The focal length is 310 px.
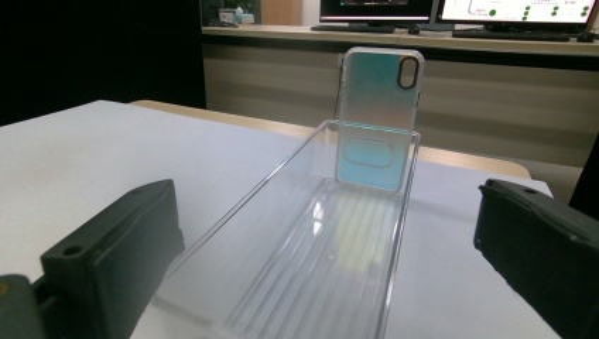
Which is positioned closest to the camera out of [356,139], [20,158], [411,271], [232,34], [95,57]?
[411,271]

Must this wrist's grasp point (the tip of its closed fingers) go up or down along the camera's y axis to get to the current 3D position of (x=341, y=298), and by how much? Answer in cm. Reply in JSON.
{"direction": "down", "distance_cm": 8.6}

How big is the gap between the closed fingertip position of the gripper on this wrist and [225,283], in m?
0.116

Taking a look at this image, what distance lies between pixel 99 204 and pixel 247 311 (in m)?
0.214

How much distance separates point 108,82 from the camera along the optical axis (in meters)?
1.085

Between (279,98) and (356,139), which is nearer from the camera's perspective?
(356,139)

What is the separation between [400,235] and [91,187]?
1.126ft

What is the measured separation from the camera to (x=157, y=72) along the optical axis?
1.311m

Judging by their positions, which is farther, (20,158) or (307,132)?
(307,132)

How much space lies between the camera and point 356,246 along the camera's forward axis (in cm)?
26.5

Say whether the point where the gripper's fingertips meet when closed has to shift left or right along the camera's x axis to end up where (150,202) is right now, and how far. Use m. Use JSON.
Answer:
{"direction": "left", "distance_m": 0.045}

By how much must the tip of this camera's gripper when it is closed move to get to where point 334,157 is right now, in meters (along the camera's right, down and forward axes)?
(0.031, -0.019, 0.233)

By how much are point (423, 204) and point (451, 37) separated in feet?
4.298

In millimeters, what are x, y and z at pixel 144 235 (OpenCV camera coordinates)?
(-36, 15, 71)

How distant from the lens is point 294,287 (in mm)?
227

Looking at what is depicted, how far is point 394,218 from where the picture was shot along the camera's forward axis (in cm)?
29.9

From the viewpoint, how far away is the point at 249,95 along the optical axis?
1726 mm

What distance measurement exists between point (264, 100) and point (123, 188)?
141.4 cm

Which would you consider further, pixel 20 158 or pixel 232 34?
pixel 232 34

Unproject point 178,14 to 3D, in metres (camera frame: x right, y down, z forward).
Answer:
(-0.496, -0.636, 1.259)

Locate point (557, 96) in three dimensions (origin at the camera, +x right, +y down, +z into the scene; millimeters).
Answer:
(1041, -291, 1228)

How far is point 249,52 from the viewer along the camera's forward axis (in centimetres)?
161.7

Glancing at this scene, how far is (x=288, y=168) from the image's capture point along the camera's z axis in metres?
0.251

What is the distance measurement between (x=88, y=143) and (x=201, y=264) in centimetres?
40.4

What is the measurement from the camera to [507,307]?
21.1 centimetres

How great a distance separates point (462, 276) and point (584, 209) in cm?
119.5

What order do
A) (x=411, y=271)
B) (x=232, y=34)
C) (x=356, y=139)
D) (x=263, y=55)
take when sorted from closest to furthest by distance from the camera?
(x=411, y=271)
(x=356, y=139)
(x=232, y=34)
(x=263, y=55)
